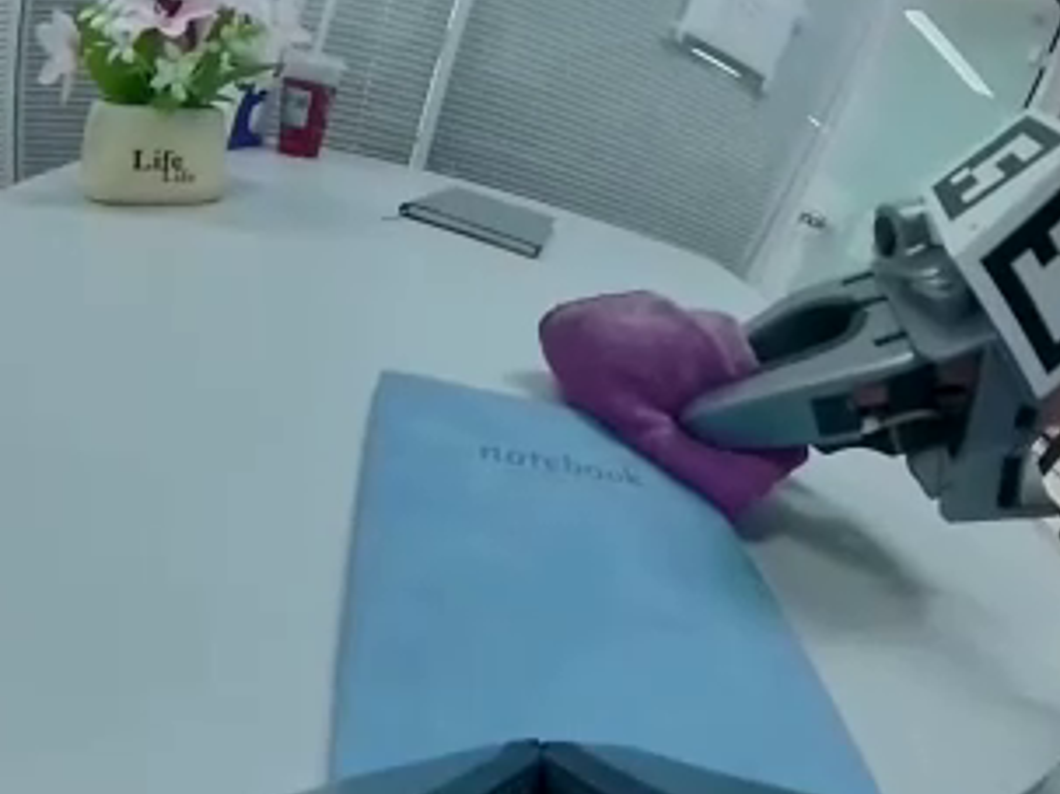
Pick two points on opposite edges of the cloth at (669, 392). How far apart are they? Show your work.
Physical size: about 7.6 cm
Edges: (631, 446), (726, 315)
Size in pixels = sqrt((726 - 631)^2 + (446 - 315)^2) = 162 px
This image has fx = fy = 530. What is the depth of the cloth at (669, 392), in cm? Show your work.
Distance from the camera = focal length * physical size / size in pixels = 530 * 7.6 / 162 = 24.9 cm
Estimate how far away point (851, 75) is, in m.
1.27
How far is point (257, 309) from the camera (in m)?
0.26
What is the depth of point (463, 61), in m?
1.12
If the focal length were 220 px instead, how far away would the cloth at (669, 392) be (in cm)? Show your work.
Distance from the camera = focal length * physical size / size in pixels = 220 * 7.6 / 162 = 10.3 cm
